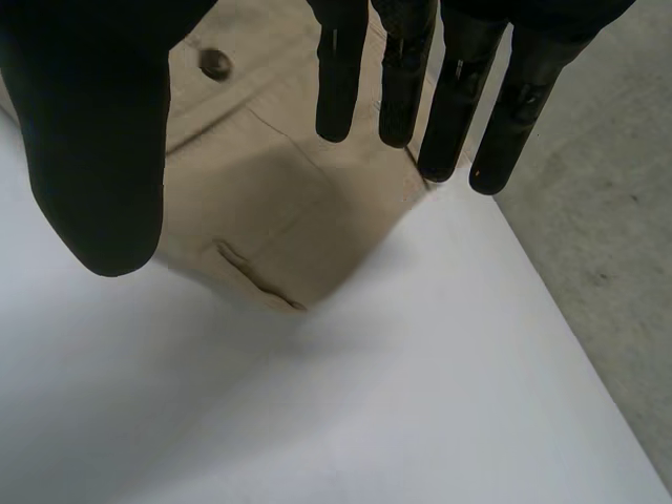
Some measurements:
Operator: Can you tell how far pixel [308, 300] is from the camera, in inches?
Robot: 10.4
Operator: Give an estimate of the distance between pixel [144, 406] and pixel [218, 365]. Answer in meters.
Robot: 0.040
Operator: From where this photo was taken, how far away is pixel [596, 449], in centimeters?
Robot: 45.1
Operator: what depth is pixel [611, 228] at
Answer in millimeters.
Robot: 599
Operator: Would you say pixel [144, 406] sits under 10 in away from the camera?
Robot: yep
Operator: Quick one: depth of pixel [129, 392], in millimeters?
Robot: 169
